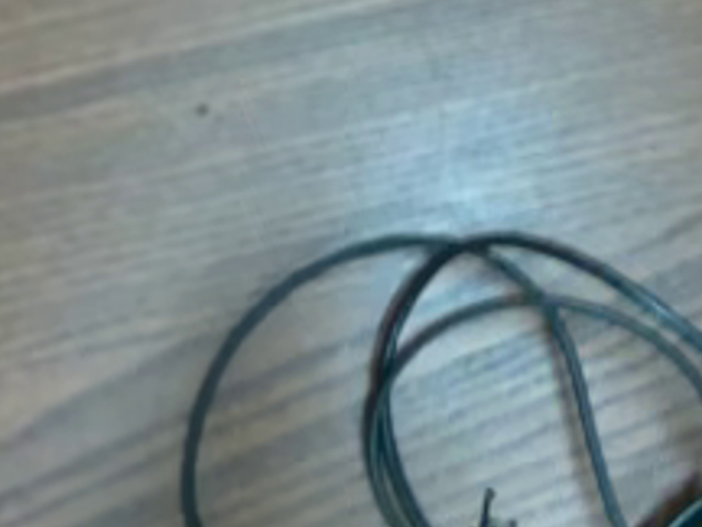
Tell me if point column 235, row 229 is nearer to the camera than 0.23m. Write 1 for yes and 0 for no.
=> 0
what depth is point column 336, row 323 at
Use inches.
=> 13.8in.
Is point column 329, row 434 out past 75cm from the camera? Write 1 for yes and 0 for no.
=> 0
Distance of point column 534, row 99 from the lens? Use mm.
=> 355mm.
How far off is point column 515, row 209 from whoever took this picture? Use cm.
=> 35.2cm.
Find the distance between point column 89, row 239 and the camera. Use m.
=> 0.352m.
